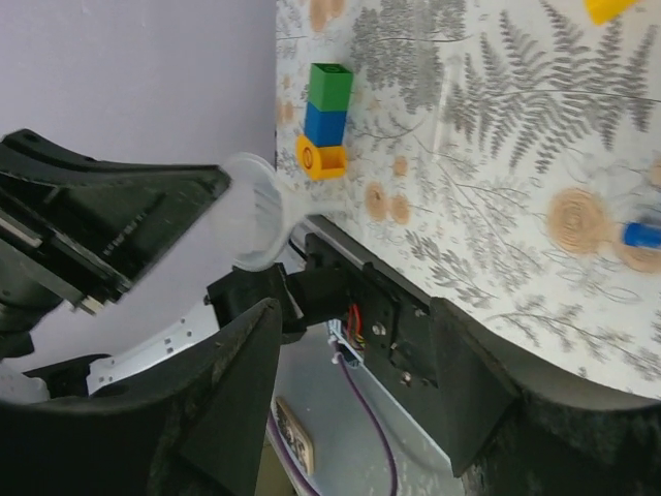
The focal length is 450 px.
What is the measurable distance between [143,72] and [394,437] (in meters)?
0.556

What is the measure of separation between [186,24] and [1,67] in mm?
218

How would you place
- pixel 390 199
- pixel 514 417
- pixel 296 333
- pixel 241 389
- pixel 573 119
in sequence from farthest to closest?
1. pixel 296 333
2. pixel 390 199
3. pixel 573 119
4. pixel 241 389
5. pixel 514 417

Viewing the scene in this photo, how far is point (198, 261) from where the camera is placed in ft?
2.531

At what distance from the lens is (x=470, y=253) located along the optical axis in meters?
0.338

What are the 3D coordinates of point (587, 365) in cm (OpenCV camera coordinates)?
(15.8, 7.2, 26.3)

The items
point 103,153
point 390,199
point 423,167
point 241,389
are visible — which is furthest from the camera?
point 103,153

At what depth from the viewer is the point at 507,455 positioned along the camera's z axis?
2.79 inches

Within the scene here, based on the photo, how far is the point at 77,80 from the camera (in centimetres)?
57.4

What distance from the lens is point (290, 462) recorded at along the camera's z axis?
2.712 ft

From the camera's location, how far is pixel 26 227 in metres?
0.232

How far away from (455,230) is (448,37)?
0.143 m

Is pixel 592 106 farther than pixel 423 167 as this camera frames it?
No

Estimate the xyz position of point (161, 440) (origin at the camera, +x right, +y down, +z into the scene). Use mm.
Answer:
(-23, 26, 62)

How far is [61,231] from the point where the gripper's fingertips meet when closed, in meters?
0.177

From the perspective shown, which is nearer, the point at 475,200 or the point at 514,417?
the point at 514,417

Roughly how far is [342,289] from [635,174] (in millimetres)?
319

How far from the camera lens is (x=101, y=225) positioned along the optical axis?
253 mm

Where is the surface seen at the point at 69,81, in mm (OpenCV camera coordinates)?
(-321, -206, 570)

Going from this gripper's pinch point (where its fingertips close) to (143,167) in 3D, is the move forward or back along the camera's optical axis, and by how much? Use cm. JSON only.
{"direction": "forward", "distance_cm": 10.8}

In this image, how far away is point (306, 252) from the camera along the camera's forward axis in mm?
598

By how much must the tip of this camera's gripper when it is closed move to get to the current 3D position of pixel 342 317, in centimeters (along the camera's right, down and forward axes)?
(0.6, 6.1, 36.9)

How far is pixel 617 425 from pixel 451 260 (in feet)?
1.060

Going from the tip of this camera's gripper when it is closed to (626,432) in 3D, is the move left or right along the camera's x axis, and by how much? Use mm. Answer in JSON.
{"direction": "right", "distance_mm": 21}

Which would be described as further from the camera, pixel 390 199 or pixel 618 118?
pixel 390 199

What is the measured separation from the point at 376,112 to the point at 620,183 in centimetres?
23.7

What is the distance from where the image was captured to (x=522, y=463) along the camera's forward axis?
0.210ft
